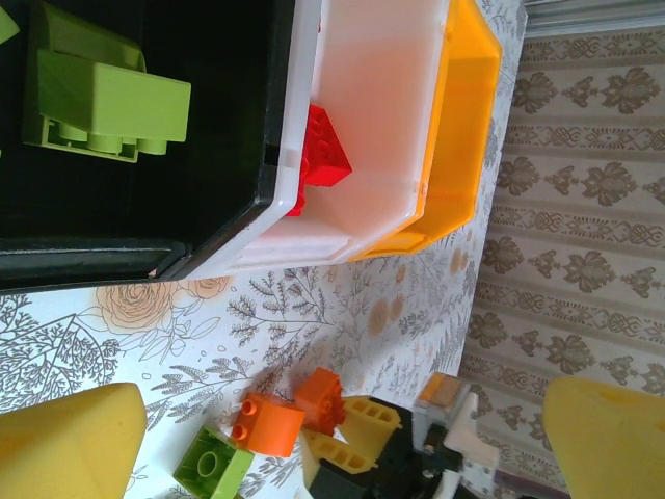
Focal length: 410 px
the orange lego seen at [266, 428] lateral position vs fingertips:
Left 5cm.
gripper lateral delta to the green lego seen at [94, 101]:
Left 7cm.
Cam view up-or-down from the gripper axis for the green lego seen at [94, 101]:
Up.
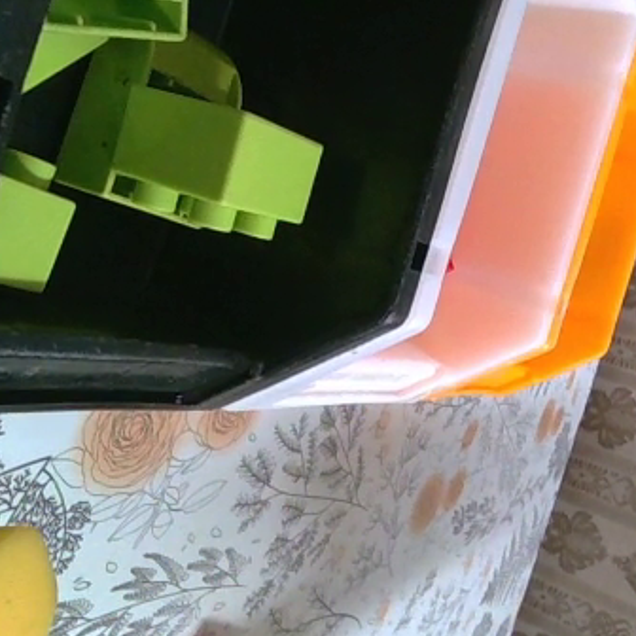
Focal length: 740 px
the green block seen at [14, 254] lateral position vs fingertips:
Left 7cm.
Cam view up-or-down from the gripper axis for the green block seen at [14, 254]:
Up.
